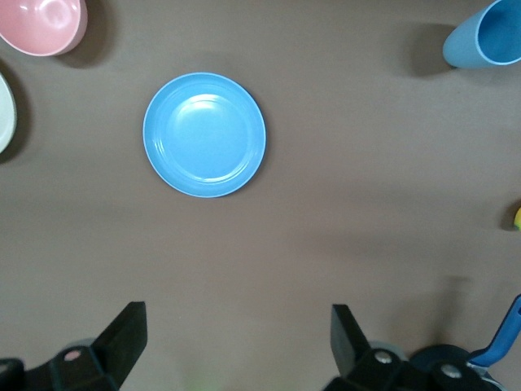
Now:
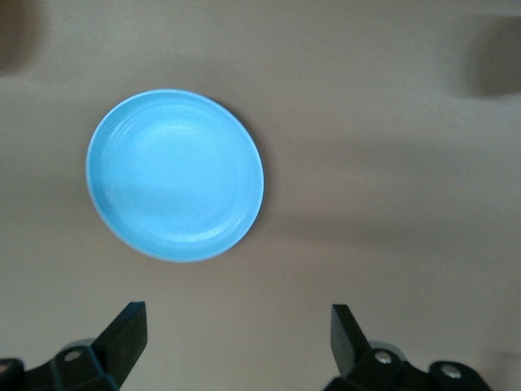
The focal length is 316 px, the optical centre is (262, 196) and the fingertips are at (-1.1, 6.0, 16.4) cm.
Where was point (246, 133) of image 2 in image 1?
[254, 103]
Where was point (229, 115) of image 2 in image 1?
[242, 90]
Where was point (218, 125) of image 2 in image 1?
[235, 99]
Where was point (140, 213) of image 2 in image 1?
[178, 163]
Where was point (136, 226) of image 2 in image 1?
[175, 171]
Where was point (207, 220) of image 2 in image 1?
[224, 169]
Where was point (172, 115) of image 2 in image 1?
[203, 91]
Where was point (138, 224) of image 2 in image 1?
[177, 170]
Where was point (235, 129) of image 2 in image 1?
[247, 101]
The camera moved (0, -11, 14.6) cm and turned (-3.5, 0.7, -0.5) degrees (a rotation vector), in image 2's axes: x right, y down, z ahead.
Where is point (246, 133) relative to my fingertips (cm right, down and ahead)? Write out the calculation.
In image 1: (254, 103)
Lens distortion: small
Without the rotation = (254, 103) rotated by (3.5, -0.7, 0.5) degrees = (251, 81)
Disparity in y = 81 - 133 = -52 px
Pixels from centre = 81 - 196 = -115 px
Depth = (focal length × move down - pixels from centre × move ahead) / disparity = (316 × (-11) - (-115) × 14.6) / (-52) = (-3476 - (-1679)) / (-52) = -1797 / (-52) = 34.6 cm
Right of the camera = (x - centre x) × depth / focal length = (246 - 262) × 34.6 / 316 = -1.8 cm
Down from the camera = (y - centre y) × depth / focal length = (133 - 196) × 34.6 / 316 = -6.9 cm
From the fingertips = (right, down, depth) - fingertips = (-1.8, -6.9, 34.6) - (-1.1, 6.0, 16.4) = (-0.7, -12.9, 18.2) cm
Between the fingers? no
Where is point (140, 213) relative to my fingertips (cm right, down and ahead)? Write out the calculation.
In image 1: (178, 163)
Lens distortion: small
Without the rotation = (178, 163) rotated by (3.5, -0.7, 0.5) degrees = (174, 142)
Disparity in y = 142 - 213 = -71 px
Pixels from centre = 142 - 196 = -54 px
Depth = (focal length × move down - pixels from centre × move ahead) / disparity = (316 × (-11) - (-54) × 14.6) / (-71) = (-3476 - (-788.4)) / (-71) = -2687.6 / (-71) = 37.9 cm
Right of the camera = (x - centre x) × depth / focal length = (140 - 262) × 37.9 / 316 = -14.6 cm
Down from the camera = (y - centre y) × depth / focal length = (213 - 196) × 37.9 / 316 = 2.0 cm
From the fingertips = (right, down, depth) - fingertips = (-14.6, 2.0, 37.9) - (-1.1, 6.0, 16.4) = (-13.5, -4.0, 21.5) cm
Between the fingers? no
